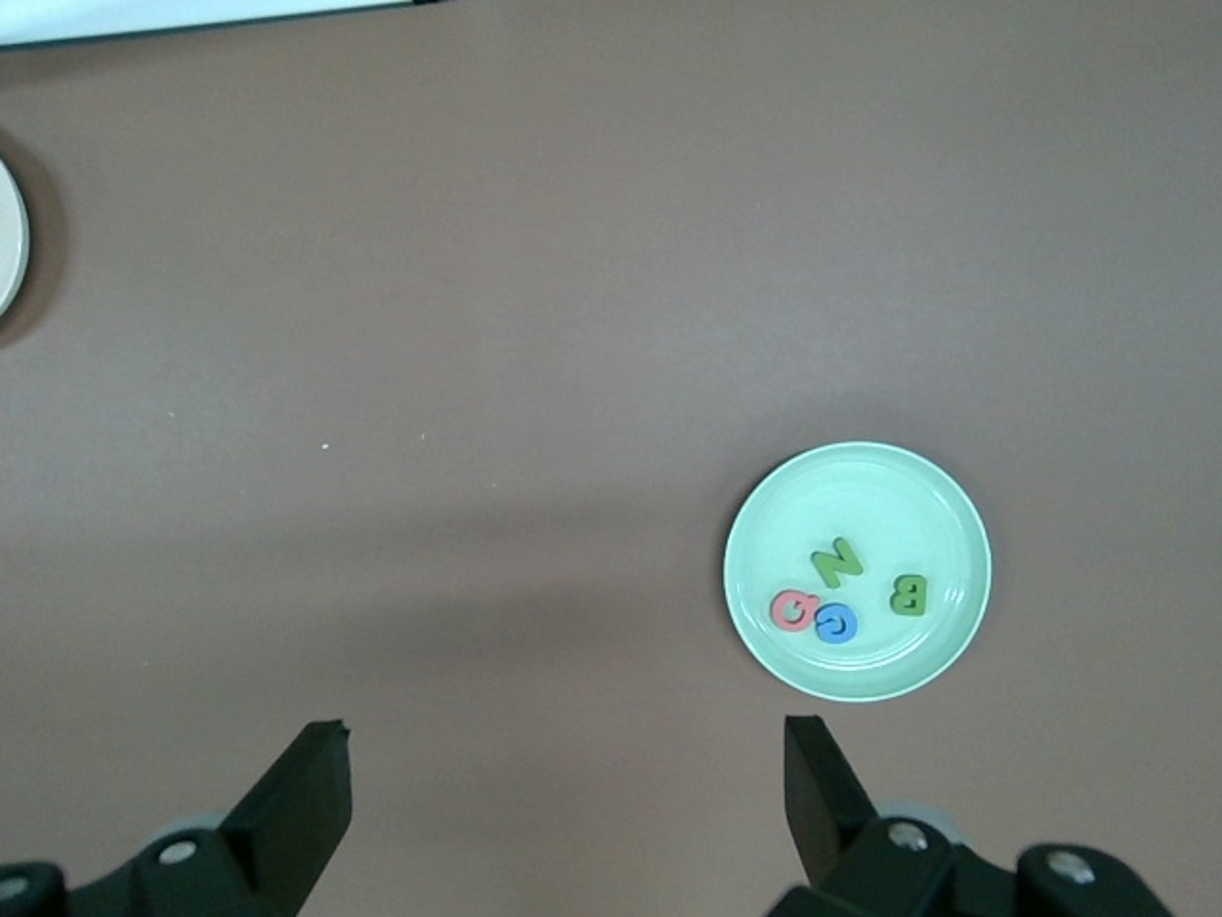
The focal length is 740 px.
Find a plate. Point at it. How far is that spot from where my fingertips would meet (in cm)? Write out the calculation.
Where the fingertips would meet: pixel (566, 730), depth ≈ 16.4 cm
Plate: pixel (860, 558), depth ≈ 57.2 cm
Ahead = object depth - fingertip depth = 57.2 - 16.4 = 40.8 cm
Right of the fingertips ≈ 20.1 cm
Down from the fingertips ≈ 1.6 cm
Total distance = √(ahead² + right² + down²) = √(40.8² + 20.1² + 1.6²) = 45.5 cm
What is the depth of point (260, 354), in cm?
60.0
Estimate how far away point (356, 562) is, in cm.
60.4
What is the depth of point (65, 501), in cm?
61.9
